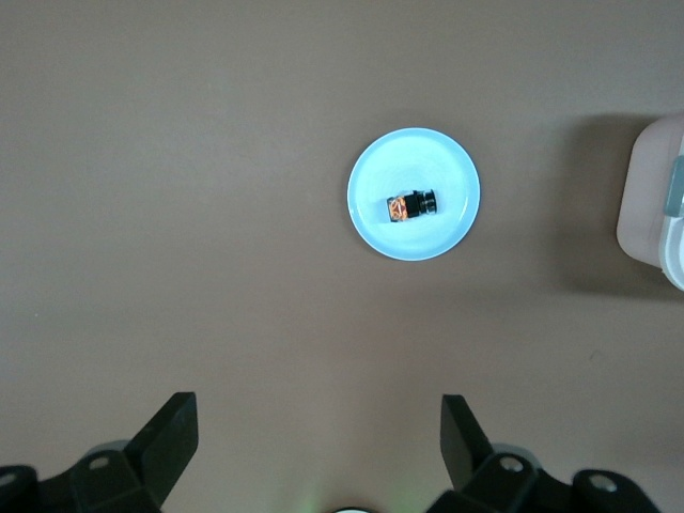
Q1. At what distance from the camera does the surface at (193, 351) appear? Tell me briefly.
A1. The estimated depth of the surface at (193, 351) from the camera is 66.5 centimetres.

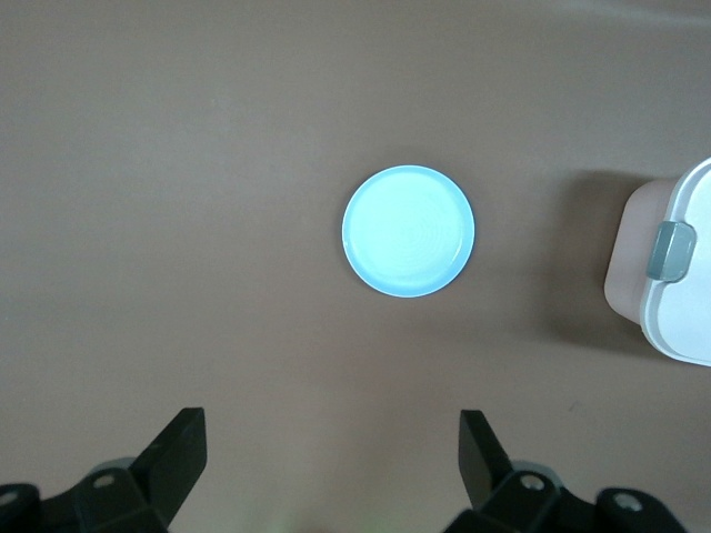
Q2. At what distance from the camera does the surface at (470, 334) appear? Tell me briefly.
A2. The estimated depth of the surface at (470, 334) from the camera is 64.5 centimetres.

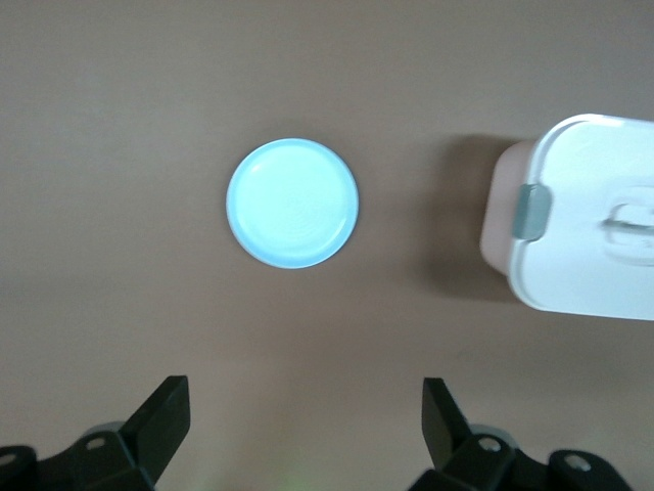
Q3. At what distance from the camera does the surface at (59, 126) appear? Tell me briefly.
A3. The estimated depth of the surface at (59, 126) from the camera is 53.5 centimetres.

